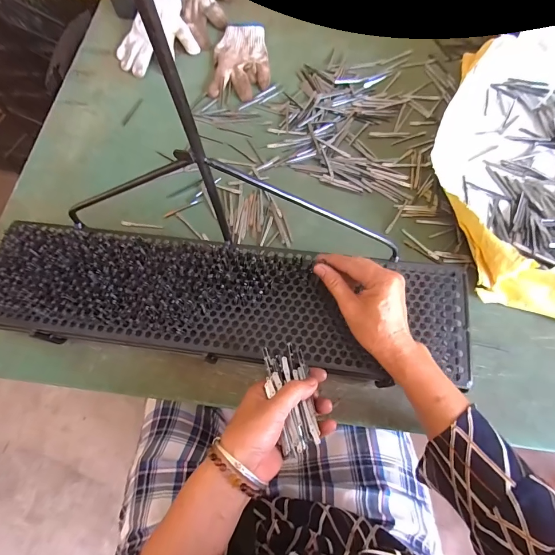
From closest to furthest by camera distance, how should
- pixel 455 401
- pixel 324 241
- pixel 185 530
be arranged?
pixel 185 530 < pixel 455 401 < pixel 324 241

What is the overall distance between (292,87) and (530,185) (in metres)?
0.436

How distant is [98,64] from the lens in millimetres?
670

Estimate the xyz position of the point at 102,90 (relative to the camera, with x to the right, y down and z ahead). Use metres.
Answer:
(-0.334, -0.358, 0.643)

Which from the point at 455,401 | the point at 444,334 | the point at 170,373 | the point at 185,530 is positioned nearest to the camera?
the point at 185,530

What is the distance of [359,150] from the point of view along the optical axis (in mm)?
568

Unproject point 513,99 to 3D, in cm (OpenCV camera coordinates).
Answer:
(41.9, -31.7, 59.7)

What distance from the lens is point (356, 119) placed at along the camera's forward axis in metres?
0.594

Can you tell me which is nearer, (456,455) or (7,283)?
(456,455)

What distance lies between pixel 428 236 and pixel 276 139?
0.991 feet

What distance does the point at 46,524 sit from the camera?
3.033ft

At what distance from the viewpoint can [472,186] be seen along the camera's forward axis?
1.721 ft

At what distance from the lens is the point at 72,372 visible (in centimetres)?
45.7

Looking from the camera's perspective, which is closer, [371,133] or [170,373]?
[170,373]

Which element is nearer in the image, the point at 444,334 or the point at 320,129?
the point at 444,334

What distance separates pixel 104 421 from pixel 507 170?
117.5cm

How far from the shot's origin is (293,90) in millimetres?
619

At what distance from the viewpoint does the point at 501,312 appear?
466 mm

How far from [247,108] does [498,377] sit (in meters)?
0.582

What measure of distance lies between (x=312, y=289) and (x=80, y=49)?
2.287ft

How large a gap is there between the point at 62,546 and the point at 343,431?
3.130 feet

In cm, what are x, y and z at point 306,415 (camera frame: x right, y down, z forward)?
(2.9, 13.6, 33.1)

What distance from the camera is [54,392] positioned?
1035 millimetres
